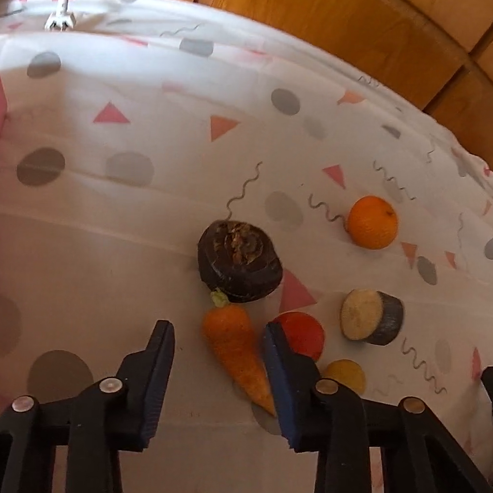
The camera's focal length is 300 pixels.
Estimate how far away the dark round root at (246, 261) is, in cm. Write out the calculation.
Actual size ≈ 4.1 cm
Edges: (197, 261), (280, 261)
Size in the image = 280 − 197 = 83 px
Distance from the camera = focal length × actual size ÷ size in the image = 300 × 4.1 ÷ 83 = 14.8 cm
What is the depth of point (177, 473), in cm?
10.0
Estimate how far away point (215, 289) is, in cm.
13.6
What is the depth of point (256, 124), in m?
0.223
